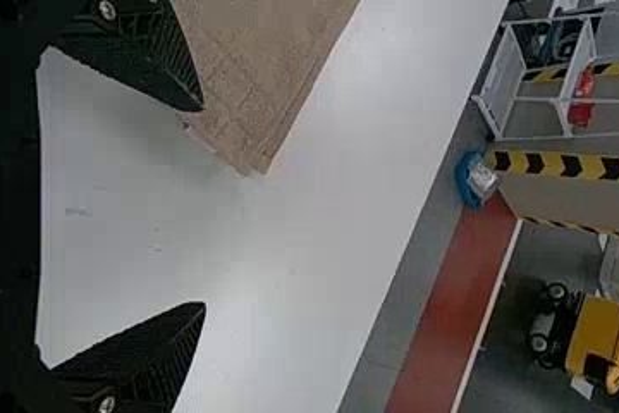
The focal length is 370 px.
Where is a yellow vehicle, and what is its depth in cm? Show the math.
Location: (583, 327)
Endpoints: (571, 374), (595, 297)
Apparent size = sqrt((595 - 571)^2 + (374 - 297)^2) = 81 px
True size: about 72.3 cm
Depth = focal length * true size / apparent size = 370 * 72.3 / 81 = 330.3 cm
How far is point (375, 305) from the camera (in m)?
0.438
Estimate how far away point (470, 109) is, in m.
2.134
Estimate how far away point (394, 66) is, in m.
0.412
